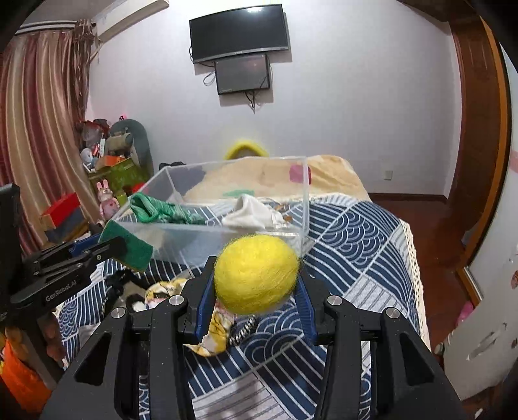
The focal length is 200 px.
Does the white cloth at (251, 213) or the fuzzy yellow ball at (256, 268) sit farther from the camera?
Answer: the white cloth
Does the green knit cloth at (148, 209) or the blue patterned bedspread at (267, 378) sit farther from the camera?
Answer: the green knit cloth
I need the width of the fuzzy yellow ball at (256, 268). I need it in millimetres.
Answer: 43 mm
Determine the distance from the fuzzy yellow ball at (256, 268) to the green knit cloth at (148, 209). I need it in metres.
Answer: 0.180 m
